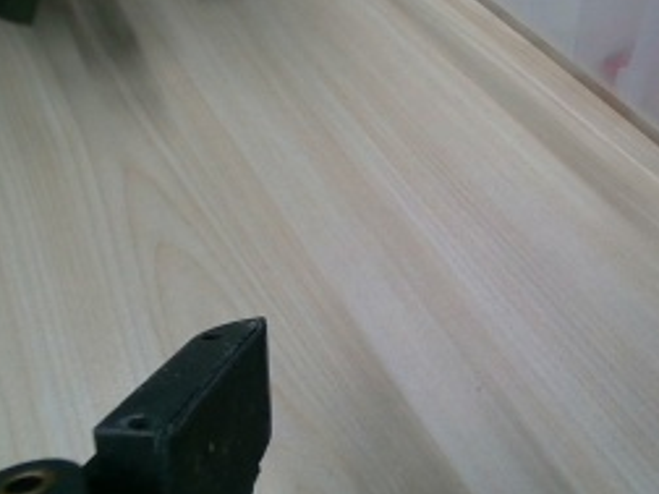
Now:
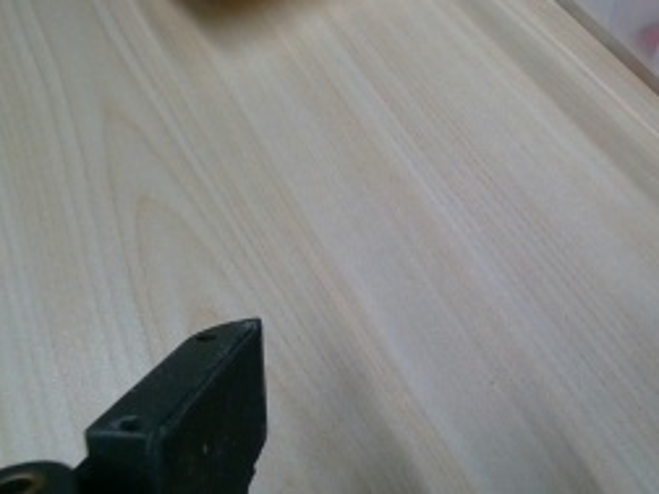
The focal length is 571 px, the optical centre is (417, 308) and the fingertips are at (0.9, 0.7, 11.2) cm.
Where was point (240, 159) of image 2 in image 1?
[245, 202]
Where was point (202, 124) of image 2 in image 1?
[210, 173]
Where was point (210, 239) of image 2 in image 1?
[221, 275]
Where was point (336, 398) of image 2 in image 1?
[337, 411]
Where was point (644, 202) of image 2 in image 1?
[615, 216]
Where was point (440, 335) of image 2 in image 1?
[430, 349]
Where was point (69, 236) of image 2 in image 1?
[97, 281]
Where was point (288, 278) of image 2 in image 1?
[292, 306]
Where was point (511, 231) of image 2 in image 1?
[492, 250]
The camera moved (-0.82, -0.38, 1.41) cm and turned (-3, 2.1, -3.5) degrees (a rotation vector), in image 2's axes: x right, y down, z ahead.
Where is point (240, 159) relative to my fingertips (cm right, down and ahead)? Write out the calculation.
In image 1: (245, 202)
Lens distortion: small
With the camera's turn undone = (245, 202) rotated by (3, -2.1, 3.5) degrees = (228, 158)
Disparity in x = 228 - 240 = -12 px
Pixels from centre = 228 - 417 = -189 px
Depth = (focal length · move right - pixels from centre · move ahead) / disparity = (571 · (-0.82) - (-189) · 1.41) / (-12) = (-468.22 - (-266.49)) / (-12) = -201.73 / (-12) = 16.8 cm
Right of the camera = (x - centre x) · depth / focal length = (240 - 417) · 16.8 / 571 = -5.2 cm
Down from the camera = (y - centre y) · depth / focal length = (159 - 308) · 16.8 / 571 = -4.4 cm
Offset = (right, down, depth) - fingertips = (-5.2, -4.4, 16.8) - (0.9, 0.7, 11.2) = (-6.1, -5.1, 5.6) cm
Would closing now pinch that exact spot? no
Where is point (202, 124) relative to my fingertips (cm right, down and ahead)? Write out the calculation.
In image 1: (210, 173)
Lens distortion: small
With the camera's turn undone = (210, 173) rotated by (3, -2.1, 3.5) degrees = (193, 125)
Disparity in x = 193 - 202 = -9 px, too small to triangulate
Depth ≈ 18.0 cm
Right of the camera = (x - centre x) · depth / focal length = (202 - 417) · 18.0 / 571 = -6.8 cm
Down from the camera = (y - centre y) · depth / focal length = (124 - 308) · 18.0 / 571 = -5.8 cm
Offset = (right, down, depth) - fingertips = (-6.8, -5.8, 18.0) - (0.9, 0.7, 11.2) = (-7.7, -6.5, 6.8) cm
Would closing now pinch that exact spot? no
